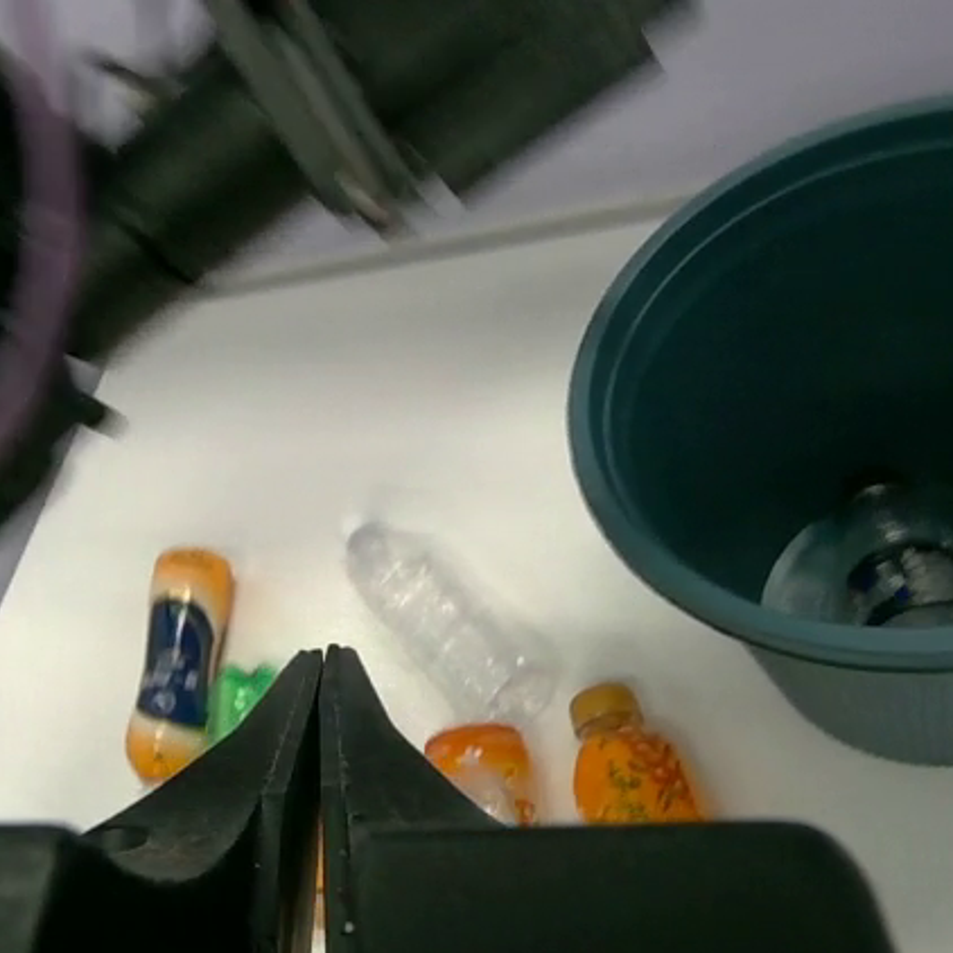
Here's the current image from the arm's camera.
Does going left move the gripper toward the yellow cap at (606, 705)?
no
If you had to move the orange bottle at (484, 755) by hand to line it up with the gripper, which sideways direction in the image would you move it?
left
